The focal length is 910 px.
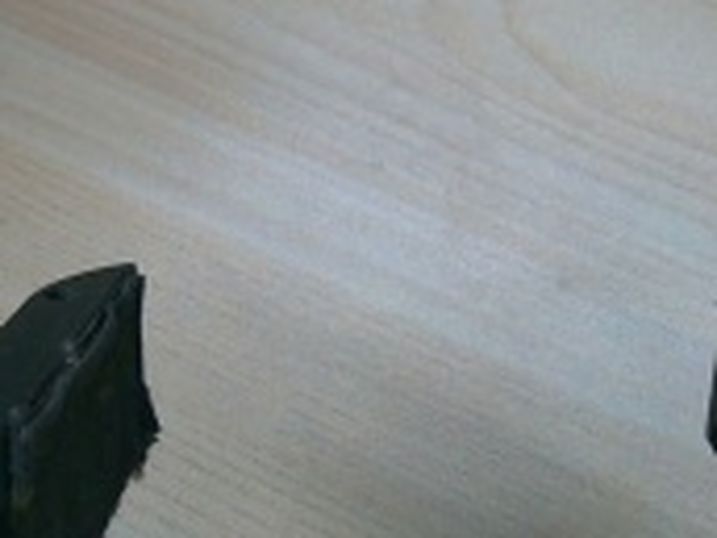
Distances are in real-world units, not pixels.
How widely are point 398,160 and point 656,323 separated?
0.163ft

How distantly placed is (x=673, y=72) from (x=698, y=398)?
2.26 inches

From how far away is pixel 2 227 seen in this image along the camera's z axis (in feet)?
0.513

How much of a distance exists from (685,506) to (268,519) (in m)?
0.060

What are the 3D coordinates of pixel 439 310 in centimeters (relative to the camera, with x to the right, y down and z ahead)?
(1.3, 0.7, 14.4)

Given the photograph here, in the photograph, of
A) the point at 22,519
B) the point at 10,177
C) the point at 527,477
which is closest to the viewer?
the point at 22,519

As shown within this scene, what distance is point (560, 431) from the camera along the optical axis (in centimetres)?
13.5

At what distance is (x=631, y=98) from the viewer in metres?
0.156

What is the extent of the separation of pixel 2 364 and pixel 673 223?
108mm

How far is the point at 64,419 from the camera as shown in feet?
0.247

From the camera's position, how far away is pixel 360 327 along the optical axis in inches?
5.66

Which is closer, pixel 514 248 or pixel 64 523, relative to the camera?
pixel 64 523

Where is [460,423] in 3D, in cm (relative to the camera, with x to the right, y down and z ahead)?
(1.5, 2.3, 13.6)

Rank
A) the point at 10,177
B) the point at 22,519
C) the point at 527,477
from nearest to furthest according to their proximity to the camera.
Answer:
the point at 22,519, the point at 527,477, the point at 10,177

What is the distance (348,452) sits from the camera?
136 millimetres

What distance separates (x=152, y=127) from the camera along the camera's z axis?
6.37 inches

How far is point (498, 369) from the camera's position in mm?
139

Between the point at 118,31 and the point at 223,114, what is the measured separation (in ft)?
0.095

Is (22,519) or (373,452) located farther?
(373,452)

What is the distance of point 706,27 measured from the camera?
0.160 m

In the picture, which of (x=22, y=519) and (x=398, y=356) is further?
(x=398, y=356)

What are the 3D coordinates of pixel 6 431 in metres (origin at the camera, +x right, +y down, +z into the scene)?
(-0.026, 0.012, 0.067)

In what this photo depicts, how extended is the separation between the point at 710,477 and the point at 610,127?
5.9cm
